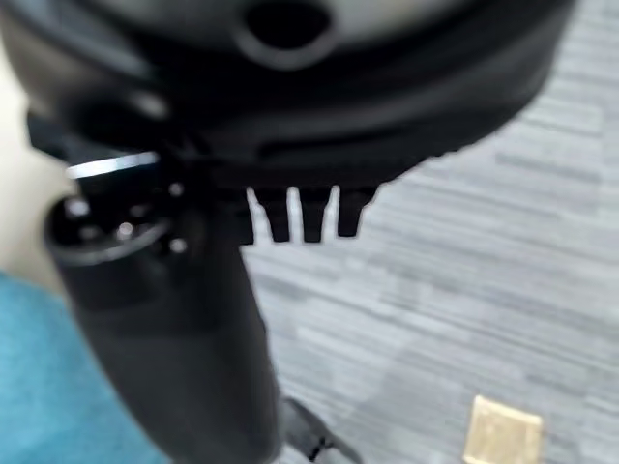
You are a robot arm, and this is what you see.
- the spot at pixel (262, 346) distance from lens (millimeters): 100
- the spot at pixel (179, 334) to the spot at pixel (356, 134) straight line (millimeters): 64
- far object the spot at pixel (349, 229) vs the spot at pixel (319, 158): spot at pixel (349, 229)
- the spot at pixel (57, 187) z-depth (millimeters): 383
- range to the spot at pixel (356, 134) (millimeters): 62
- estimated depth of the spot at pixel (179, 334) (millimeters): 74
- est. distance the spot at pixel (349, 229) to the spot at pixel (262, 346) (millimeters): 68
